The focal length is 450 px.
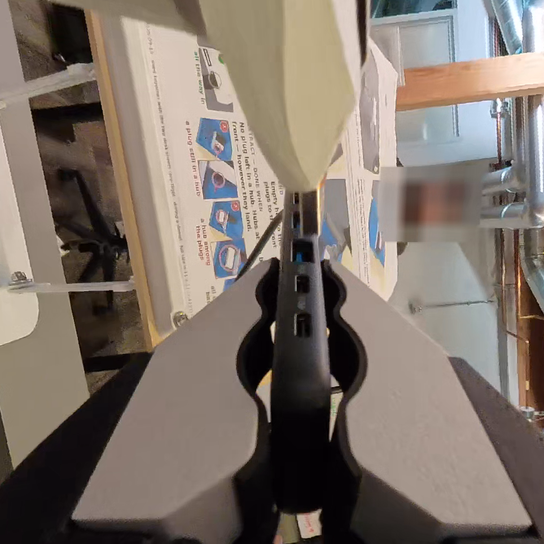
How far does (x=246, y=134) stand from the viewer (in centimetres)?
35.8

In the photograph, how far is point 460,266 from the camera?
4462 millimetres

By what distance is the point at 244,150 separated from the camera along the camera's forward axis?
35.7 centimetres

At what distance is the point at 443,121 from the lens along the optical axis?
12.469 feet

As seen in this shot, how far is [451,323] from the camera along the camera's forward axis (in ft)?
14.83

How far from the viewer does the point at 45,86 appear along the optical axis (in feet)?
1.12

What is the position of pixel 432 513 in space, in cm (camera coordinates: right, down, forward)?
(2.3, 3.5, 6.0)

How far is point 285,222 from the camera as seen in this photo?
14.4 cm

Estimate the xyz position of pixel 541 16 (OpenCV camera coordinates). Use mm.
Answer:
(1550, -1436, 2623)

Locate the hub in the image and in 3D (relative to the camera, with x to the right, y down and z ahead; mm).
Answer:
(298, 355), at (6, 17, 87)

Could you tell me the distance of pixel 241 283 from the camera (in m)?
0.12
